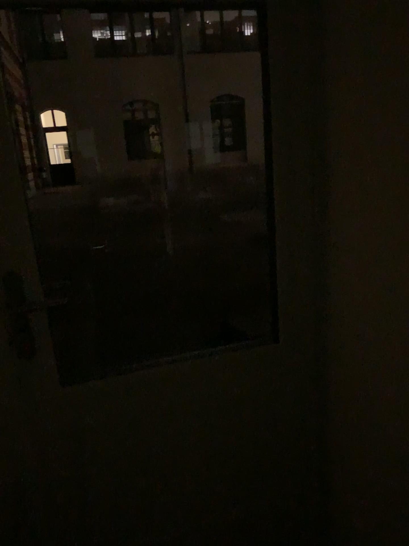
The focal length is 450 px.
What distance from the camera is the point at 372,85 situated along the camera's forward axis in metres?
1.01

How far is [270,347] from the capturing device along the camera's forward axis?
4.34 ft

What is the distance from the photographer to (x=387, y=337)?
107 centimetres

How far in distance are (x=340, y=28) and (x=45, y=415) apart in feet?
4.03

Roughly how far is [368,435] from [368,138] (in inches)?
30.6

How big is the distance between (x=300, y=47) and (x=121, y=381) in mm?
979

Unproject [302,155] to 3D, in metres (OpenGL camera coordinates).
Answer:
(0.26, 0.29, -1.17)

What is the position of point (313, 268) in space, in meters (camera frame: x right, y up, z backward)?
(0.32, -0.01, -1.30)

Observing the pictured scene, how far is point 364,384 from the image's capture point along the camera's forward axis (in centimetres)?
122

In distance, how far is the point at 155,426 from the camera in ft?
4.24

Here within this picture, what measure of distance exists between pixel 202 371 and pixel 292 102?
75 centimetres

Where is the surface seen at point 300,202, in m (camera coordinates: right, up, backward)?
(0.25, 0.17, -1.19)

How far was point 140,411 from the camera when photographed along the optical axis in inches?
50.0

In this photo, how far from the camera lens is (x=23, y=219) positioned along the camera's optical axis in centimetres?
105

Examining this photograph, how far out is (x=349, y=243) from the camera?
1180mm

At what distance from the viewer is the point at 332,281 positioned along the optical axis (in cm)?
131
